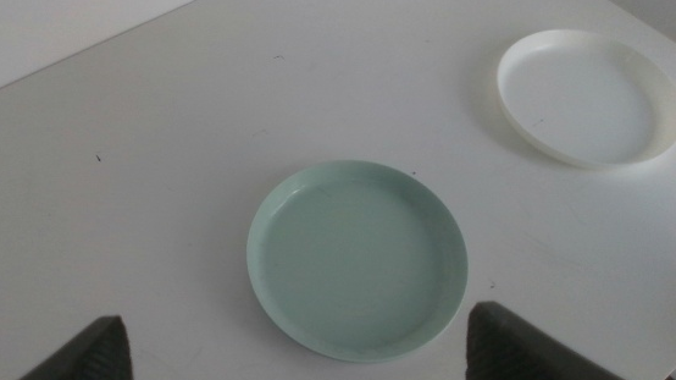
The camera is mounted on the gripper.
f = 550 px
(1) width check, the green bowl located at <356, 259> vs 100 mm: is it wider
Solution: yes
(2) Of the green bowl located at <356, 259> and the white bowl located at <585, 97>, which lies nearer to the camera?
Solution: green bowl
